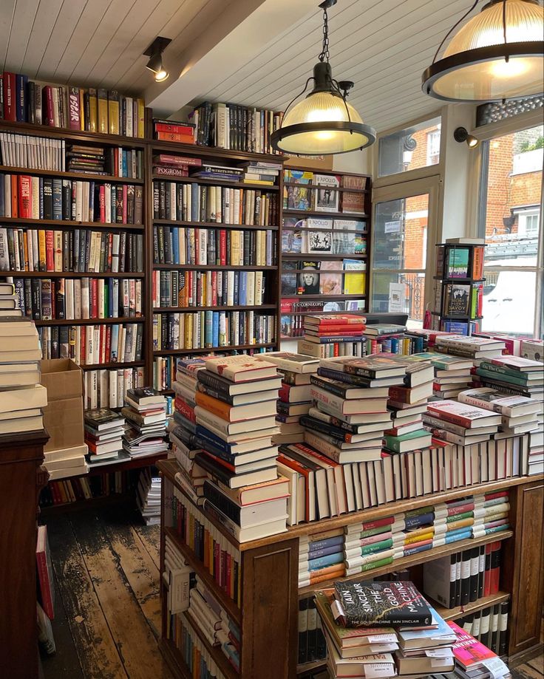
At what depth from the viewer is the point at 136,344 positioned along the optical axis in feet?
12.3

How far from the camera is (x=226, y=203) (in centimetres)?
398

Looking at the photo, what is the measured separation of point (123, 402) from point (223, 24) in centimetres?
237

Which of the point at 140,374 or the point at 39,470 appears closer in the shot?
the point at 39,470

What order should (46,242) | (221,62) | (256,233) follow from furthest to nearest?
1. (256,233)
2. (46,242)
3. (221,62)

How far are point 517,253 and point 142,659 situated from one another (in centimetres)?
340

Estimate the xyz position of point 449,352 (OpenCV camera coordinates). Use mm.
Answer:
(793, 59, 2445)

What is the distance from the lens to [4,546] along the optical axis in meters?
1.68

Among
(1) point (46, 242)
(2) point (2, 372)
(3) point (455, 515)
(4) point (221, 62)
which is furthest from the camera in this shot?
(1) point (46, 242)

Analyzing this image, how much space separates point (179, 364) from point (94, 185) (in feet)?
7.05

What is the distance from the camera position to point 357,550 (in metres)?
1.78

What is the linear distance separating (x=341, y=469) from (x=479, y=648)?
2.27ft

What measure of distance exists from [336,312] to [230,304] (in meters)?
1.23

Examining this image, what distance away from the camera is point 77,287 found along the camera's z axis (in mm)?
3535

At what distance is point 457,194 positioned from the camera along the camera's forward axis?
425 centimetres

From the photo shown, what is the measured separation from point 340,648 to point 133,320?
2.74 metres

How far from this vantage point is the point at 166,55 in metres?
3.10

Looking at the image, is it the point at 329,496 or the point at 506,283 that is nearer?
the point at 329,496

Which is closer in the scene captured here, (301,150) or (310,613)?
(310,613)

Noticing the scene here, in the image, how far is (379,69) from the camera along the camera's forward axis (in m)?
3.40

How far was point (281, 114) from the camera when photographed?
408 centimetres

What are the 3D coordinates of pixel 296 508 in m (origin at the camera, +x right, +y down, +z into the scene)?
(0.07, 0.51, 1.64)

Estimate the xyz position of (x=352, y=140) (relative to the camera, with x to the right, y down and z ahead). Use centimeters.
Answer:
(32, -80, 219)
